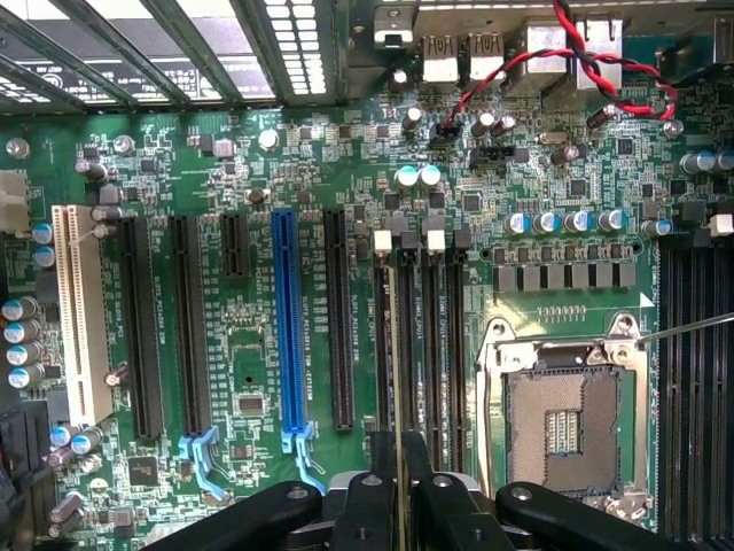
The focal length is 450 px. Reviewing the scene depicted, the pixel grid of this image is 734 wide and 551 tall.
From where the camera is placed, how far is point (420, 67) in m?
0.175

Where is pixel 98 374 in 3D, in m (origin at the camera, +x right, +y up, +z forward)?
(-0.108, -0.038, 0.180)

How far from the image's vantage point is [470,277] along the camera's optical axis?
0.192 m

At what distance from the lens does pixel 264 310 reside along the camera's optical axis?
0.623 ft

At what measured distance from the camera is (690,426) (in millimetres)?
198

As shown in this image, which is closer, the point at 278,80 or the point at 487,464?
the point at 278,80

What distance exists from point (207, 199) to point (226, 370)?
7.2 centimetres

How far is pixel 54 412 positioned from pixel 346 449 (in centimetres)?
12.4

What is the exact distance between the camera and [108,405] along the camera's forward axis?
0.606ft

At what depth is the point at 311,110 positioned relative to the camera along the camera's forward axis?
185 mm

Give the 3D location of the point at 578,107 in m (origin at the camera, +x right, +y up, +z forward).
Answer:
(0.087, 0.071, 0.184)

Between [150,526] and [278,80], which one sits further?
[150,526]

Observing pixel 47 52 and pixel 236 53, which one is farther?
pixel 236 53

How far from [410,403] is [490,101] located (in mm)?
131

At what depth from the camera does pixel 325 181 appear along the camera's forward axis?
18.7 centimetres

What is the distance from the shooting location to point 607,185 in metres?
0.192

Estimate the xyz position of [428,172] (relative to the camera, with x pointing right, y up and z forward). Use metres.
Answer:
(0.025, 0.043, 0.180)

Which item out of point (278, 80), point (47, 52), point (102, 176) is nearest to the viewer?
point (47, 52)

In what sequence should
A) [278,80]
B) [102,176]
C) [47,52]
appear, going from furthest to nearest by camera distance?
[102,176], [278,80], [47,52]

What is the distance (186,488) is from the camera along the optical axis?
0.635 ft

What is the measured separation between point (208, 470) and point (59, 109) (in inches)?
6.10

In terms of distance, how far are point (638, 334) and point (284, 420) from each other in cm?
15.7

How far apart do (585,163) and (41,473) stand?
0.841 feet
